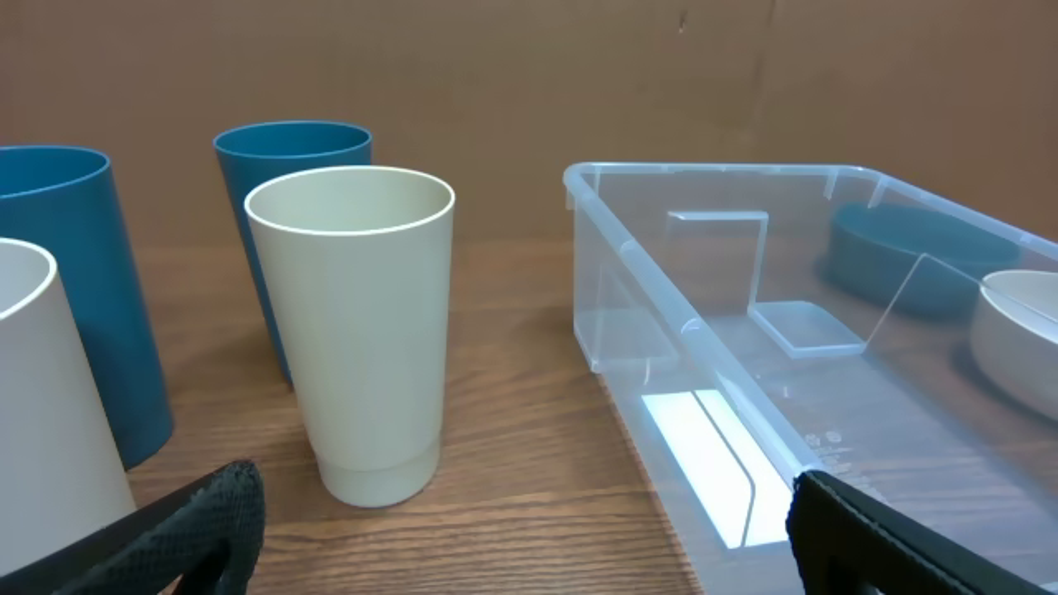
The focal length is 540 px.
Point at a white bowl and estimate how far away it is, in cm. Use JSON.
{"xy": [1015, 314], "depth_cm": 33.7}
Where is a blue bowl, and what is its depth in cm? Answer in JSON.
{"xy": [883, 233], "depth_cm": 43.4}
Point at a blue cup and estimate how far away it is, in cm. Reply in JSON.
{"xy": [309, 139], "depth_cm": 34.8}
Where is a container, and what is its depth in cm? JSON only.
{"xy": [772, 337], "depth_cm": 46.1}
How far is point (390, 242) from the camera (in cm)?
21.2
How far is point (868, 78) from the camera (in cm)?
60.5
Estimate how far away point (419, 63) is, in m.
0.52
